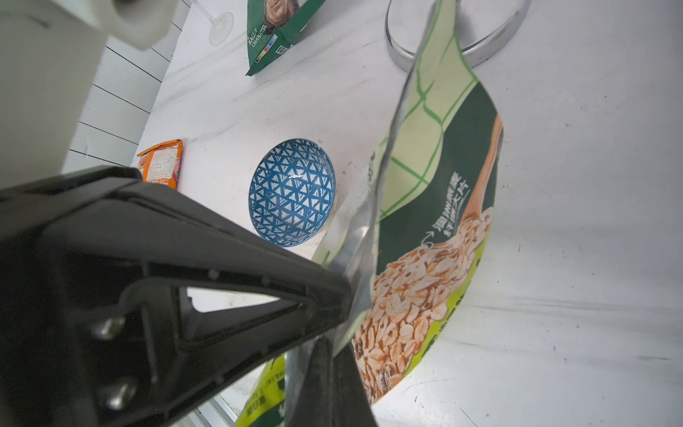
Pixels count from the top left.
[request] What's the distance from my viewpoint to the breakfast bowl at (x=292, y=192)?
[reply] 0.31m
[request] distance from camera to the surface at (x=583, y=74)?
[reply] 0.22m
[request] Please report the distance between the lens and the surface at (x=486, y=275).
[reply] 0.22m
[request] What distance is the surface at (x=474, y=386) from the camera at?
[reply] 0.21m
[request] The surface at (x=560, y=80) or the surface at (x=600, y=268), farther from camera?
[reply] The surface at (x=560, y=80)
